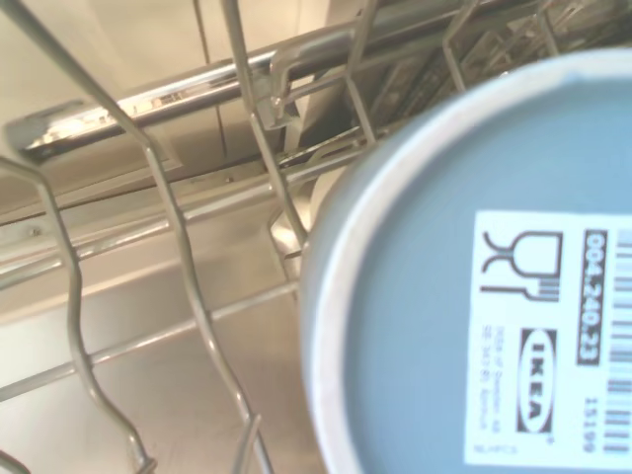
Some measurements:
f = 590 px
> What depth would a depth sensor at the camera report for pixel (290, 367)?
Pixel (290, 367) sits about 0.524 meters away.
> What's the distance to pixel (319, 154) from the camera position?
Somewhere near 0.502 meters.
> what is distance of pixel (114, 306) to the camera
0.462 meters, roughly.
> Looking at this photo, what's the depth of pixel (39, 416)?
Depth: 0.435 meters.
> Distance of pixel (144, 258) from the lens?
Approximately 0.472 meters.
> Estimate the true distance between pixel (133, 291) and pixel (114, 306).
approx 0.018 meters
